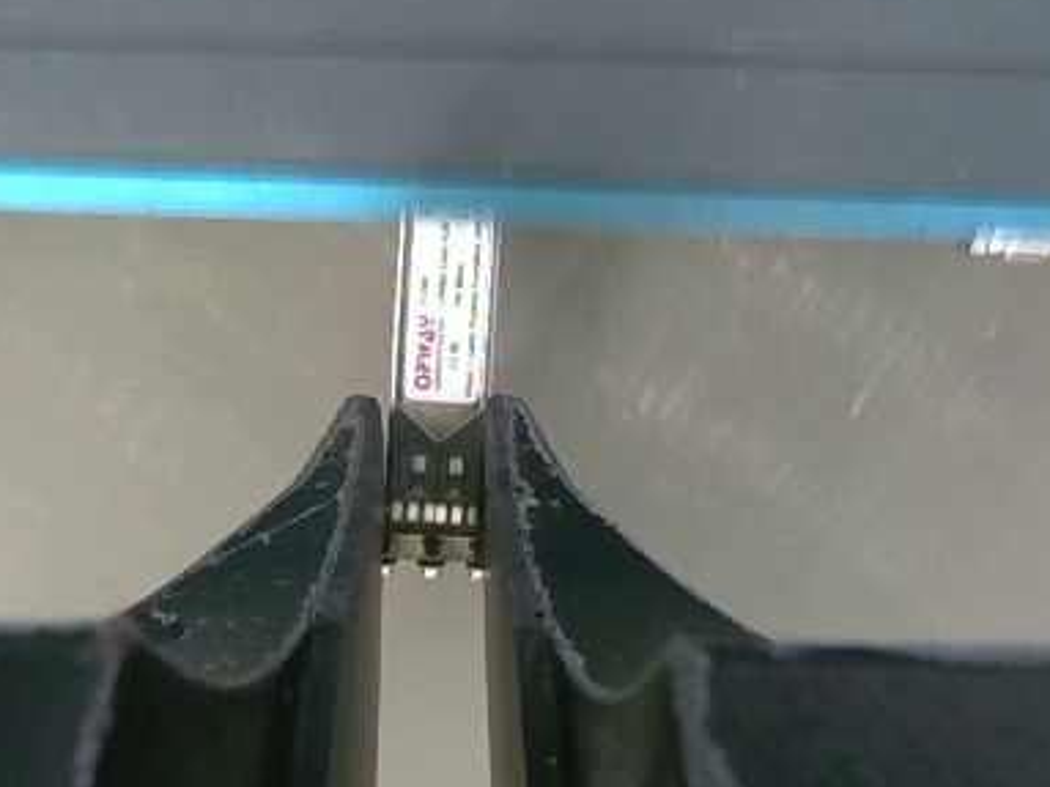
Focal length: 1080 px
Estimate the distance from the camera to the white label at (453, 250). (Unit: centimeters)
13.9 centimeters

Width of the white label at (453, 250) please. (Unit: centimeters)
1.1 centimeters

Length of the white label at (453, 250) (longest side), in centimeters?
2.4 centimeters

